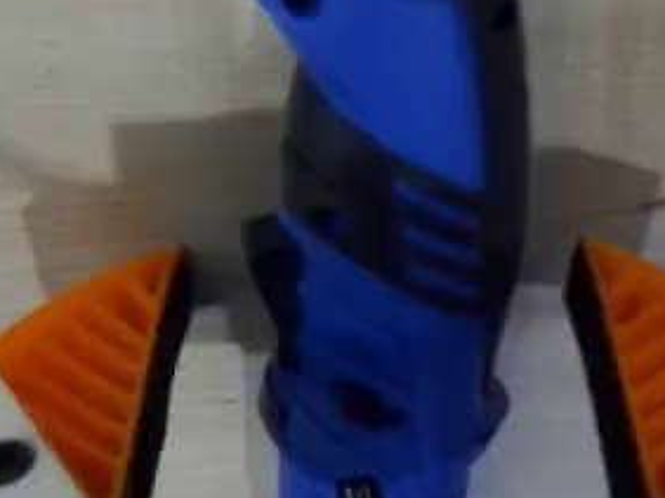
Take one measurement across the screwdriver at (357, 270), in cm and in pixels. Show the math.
Real size ≈ 5.3 cm
Opposite edges: (247, 268), (519, 273)
Size in pixels = √((519 - 247)² + (273 - 268)²) = 272 px
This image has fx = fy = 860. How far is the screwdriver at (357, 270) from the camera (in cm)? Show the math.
Distance from the camera = focal length × real size / size in pixels = 860 × 5.3 / 272 = 16.8 cm
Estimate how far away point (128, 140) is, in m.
0.181
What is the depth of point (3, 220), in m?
0.190
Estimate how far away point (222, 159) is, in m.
0.185
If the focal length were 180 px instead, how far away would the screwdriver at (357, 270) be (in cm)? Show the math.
Distance from the camera = focal length × real size / size in pixels = 180 × 5.3 / 272 = 3.5 cm
